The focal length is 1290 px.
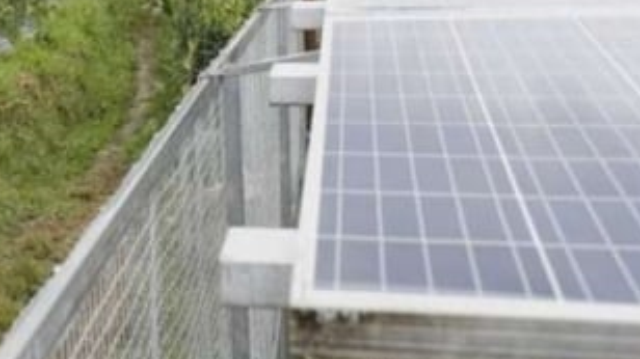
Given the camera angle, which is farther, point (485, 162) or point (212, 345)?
point (212, 345)

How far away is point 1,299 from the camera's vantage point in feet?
20.3

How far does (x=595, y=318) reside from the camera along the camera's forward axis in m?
1.37

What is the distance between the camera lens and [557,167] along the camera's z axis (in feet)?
6.56

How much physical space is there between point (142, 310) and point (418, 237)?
0.67 m

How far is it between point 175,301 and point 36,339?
109 cm

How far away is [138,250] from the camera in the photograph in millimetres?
2142

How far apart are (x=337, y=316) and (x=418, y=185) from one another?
0.54 meters

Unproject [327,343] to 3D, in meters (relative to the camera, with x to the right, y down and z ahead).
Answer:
(0.01, 0.18, 1.40)

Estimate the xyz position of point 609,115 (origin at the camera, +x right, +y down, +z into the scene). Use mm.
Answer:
(508, -112, 2325)

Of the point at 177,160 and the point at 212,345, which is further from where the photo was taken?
the point at 212,345

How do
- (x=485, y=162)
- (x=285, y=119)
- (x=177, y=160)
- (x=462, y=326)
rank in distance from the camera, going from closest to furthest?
(x=462, y=326) < (x=485, y=162) < (x=177, y=160) < (x=285, y=119)

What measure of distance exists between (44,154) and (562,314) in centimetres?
822

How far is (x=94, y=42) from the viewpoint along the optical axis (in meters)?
12.8

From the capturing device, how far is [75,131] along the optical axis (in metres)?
10.3

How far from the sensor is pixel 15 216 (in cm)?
777

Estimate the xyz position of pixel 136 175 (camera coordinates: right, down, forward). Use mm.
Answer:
(-291, -7, 2032)

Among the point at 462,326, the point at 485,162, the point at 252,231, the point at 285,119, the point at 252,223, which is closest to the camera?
the point at 462,326

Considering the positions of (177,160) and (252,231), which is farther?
(177,160)

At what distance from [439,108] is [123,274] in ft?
2.43

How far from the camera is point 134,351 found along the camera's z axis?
2.06 metres

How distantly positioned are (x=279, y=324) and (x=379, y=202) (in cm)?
268

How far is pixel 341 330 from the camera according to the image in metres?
1.39
